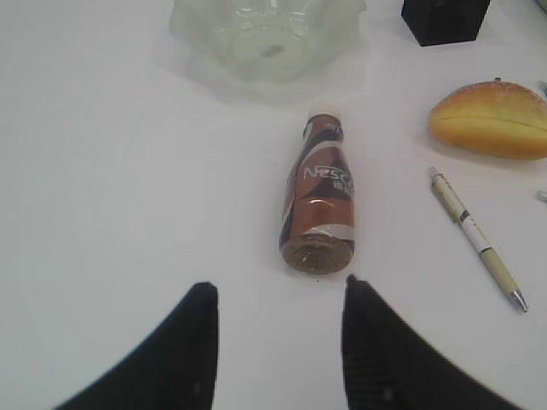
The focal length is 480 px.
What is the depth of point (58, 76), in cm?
54.6
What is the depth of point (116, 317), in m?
0.370
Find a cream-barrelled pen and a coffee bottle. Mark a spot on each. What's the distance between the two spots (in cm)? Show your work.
Cream-barrelled pen: pixel (441, 185), depth ~ 44.2 cm
Coffee bottle: pixel (317, 220), depth ~ 35.9 cm
Difference in the image plane ~ 12.2 cm
Depth difference = 44.2 - 35.9 = 8.3 cm
Total distance = sqrt(difference in the image plane**2 + depth difference**2) = sqrt(12.2**2 + 8.3**2) = 14.8 cm
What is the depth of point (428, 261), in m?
0.403
